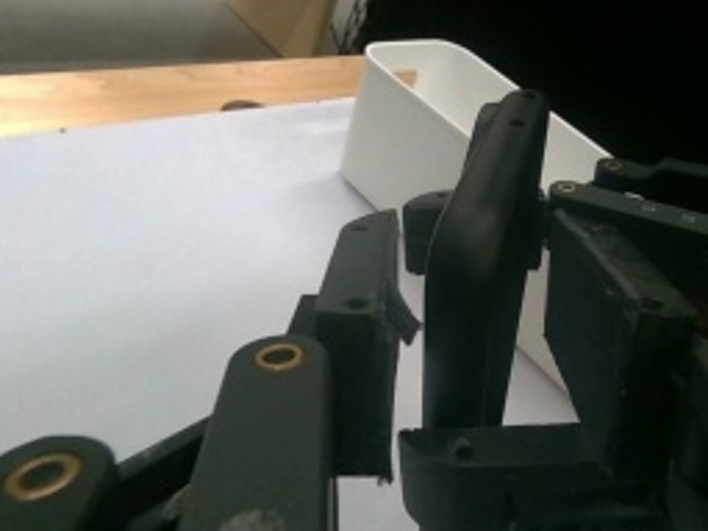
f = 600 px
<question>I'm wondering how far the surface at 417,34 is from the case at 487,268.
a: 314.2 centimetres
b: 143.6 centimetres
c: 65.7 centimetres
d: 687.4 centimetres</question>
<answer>b</answer>
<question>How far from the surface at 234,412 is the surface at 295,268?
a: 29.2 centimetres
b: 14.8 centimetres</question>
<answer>a</answer>
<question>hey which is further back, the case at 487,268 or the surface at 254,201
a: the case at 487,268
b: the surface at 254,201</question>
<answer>b</answer>
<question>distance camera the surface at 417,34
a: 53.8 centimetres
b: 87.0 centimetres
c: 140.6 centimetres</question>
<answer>c</answer>
